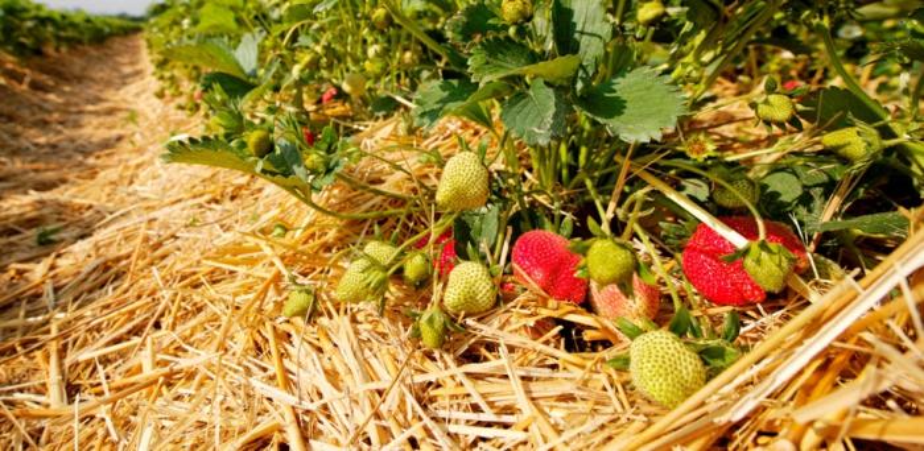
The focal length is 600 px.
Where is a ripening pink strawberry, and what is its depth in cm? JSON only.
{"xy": [548, 265], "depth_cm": 23.9}
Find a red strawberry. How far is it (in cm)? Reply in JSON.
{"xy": [733, 273], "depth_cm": 22.9}
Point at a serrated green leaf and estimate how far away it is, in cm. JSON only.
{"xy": [635, 104], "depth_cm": 23.9}
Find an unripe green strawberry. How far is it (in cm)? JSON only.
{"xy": [665, 368], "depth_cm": 18.4}
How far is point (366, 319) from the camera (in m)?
0.271
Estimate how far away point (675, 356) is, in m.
0.186
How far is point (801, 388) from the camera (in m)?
0.183
